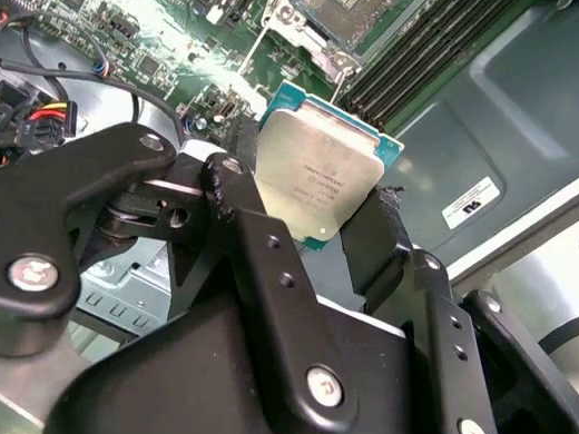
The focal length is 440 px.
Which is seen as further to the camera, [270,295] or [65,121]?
[65,121]

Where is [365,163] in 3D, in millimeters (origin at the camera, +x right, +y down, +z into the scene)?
(25, -18, 144)

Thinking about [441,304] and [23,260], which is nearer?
[23,260]

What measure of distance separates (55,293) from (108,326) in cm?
29.8

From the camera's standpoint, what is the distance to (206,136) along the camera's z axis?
32.4cm

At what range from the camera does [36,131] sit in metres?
0.23

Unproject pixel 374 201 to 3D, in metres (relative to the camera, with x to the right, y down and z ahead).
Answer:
(0.029, -0.005, 0.149)

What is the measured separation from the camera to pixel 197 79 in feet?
0.98

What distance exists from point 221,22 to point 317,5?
0.06 m

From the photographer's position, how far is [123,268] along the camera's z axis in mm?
295

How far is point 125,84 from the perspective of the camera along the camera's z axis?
29.3 cm

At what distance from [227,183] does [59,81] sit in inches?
9.49

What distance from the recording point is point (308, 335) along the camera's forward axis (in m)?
0.07

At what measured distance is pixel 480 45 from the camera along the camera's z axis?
0.28 meters

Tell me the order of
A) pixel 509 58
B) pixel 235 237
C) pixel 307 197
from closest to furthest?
pixel 235 237 → pixel 307 197 → pixel 509 58

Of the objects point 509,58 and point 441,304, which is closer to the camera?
point 441,304

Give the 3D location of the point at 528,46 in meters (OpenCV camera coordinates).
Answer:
(0.142, -0.102, 0.260)

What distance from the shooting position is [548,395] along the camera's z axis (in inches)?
3.66

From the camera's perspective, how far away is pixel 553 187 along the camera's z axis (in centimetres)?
19.0

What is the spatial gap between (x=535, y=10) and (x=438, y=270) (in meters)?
0.23

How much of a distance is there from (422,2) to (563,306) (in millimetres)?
255

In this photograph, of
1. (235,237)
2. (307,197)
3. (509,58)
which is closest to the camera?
(235,237)

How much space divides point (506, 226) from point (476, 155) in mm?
68
